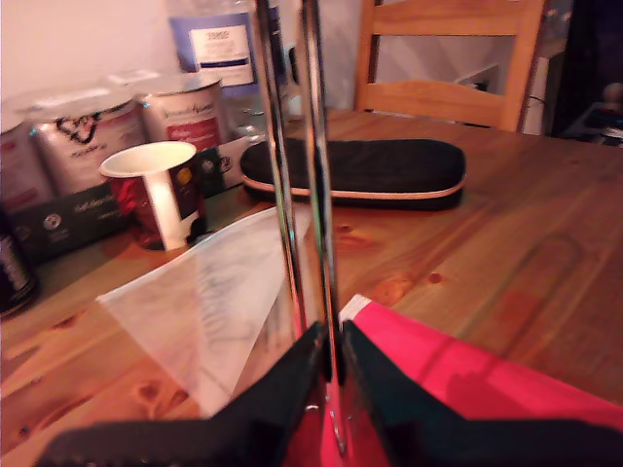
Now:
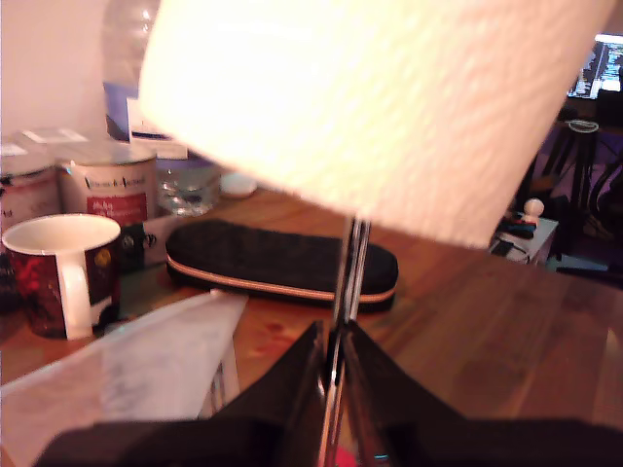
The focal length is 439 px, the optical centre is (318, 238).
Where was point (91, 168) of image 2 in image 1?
[165, 98]
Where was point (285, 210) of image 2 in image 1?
[354, 124]
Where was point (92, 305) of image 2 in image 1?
[183, 219]
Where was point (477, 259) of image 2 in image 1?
[562, 149]
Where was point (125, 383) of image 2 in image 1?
[215, 278]
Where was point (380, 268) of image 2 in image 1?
[444, 164]
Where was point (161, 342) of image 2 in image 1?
[242, 247]
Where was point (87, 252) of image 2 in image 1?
[170, 172]
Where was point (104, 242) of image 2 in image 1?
[183, 162]
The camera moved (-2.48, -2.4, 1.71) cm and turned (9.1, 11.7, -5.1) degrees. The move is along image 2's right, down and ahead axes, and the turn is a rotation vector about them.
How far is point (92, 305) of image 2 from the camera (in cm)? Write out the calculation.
In image 1: (183, 219)
Lens distortion: small
With the camera's turn undone = (183, 219) rotated by (-9.1, -11.7, 5.1) degrees = (75, 273)
Shift in y = 273 - 305 = -32 px
Pixels from centre = 273 - 238 = 35 px
Depth = (focal length × move down - pixels from centre × move ahead) / shift = (439 × (-2.4) - 35 × 1.71) / (-32) = (-1053.6 - 59.85) / (-32) = -1113.45 / (-32) = 34.8 cm
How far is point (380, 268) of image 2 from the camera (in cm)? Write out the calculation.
In image 1: (444, 164)
Lens distortion: small
With the camera's turn undone = (444, 164) rotated by (-9.1, -11.7, 5.1) degrees = (353, 243)
Shift in x = 353 - 380 = -27 px
Pixels from centre = 353 - 318 = 35 px
Depth = (focal length × move right - pixels from centre × move ahead) / shift = (439 × (-2.48) - 35 × 1.71) / (-27) = (-1088.72 - 59.85) / (-27) = -1148.57 / (-27) = 42.5 cm
